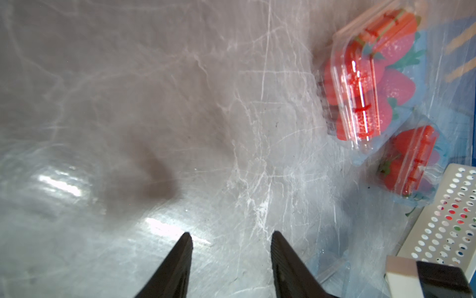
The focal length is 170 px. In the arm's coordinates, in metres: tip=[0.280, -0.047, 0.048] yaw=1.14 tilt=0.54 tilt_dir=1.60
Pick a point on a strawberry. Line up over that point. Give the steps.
Strawberry: at (395, 86)
Going straight down, the gripper lands at: (211, 208)
Error right in the picture ≈ 0.151 m
Error up in the picture ≈ 0.084 m
Picture right, in the arm's axes = (cos(yaw), sin(yaw)) = (cos(1.14), sin(1.14)) = (0.418, 0.909)
Picture up, in the arm's axes = (-sin(yaw), cos(yaw)) = (-0.909, 0.418)
Move = error right · picture right + error up · picture up = 0.151 · (0.418, 0.909) + 0.084 · (-0.909, 0.418) = (-0.013, 0.172) m
New position = tip + move = (0.280, -0.047) + (-0.013, 0.172) = (0.267, 0.125) m
Length of the move = √((-0.013)² + 0.172²) = 0.172 m
Already lined up (within 0.02 m)? 0.172 ≥ 0.02, so no
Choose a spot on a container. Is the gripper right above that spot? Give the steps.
Container: at (372, 64)
Going straight down, the gripper lands at: (211, 208)
Error right in the picture ≈ 0.108 m
Error up in the picture ≈ 0.095 m
Picture right, in the arm's axes = (cos(yaw), sin(yaw)) = (cos(1.14), sin(1.14)) = (0.418, 0.909)
Picture up, in the arm's axes = (-sin(yaw), cos(yaw)) = (-0.909, 0.418)
Move = error right · picture right + error up · picture up = 0.108 · (0.418, 0.909) + 0.095 · (-0.909, 0.418) = (-0.041, 0.138) m
New position = tip + move = (0.280, -0.047) + (-0.041, 0.138) = (0.239, 0.091) m
Length of the move = √((-0.041)² + 0.138²) = 0.144 m
Lined up (within 0.02 m)? 0.144 ≥ 0.02, so no
